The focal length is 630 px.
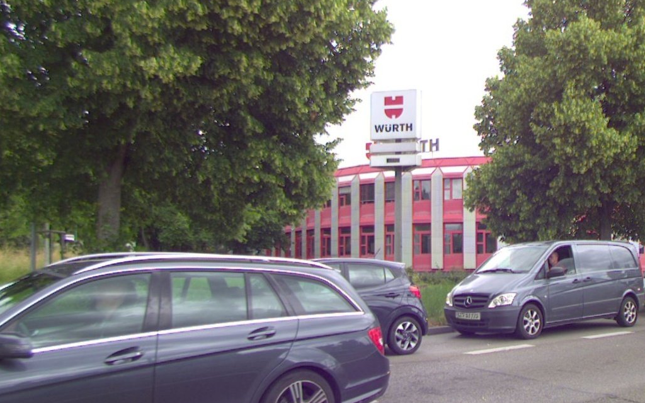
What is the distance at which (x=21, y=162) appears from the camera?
534 inches

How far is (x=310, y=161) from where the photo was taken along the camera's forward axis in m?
13.2

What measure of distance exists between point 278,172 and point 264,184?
500 mm

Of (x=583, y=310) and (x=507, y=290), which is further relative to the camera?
(x=583, y=310)

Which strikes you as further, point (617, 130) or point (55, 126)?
point (617, 130)

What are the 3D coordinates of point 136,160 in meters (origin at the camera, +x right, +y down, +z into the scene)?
(-3.52, -0.75, 12.97)

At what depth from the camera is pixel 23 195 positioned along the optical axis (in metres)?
13.1

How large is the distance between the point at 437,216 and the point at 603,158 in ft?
77.7

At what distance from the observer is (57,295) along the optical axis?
13.3ft

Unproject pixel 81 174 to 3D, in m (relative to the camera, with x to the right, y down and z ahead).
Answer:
(-4.61, -0.47, 13.22)

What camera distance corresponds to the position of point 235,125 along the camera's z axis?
11996 millimetres

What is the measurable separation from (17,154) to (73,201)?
1.49m

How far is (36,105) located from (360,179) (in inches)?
1317

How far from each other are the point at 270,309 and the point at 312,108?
24.9ft

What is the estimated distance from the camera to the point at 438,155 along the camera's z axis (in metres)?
40.5

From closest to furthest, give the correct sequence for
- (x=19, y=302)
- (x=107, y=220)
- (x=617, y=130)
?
(x=19, y=302)
(x=107, y=220)
(x=617, y=130)

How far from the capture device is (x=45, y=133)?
11.9 metres

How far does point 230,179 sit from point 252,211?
343cm

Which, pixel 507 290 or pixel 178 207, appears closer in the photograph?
pixel 507 290

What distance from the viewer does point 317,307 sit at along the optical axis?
4.90m

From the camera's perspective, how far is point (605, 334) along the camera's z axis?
10496 millimetres

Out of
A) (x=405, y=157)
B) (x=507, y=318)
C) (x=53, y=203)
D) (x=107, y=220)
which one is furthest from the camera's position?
(x=405, y=157)

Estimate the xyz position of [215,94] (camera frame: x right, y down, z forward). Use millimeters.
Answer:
(-1563, -1546, 9996)
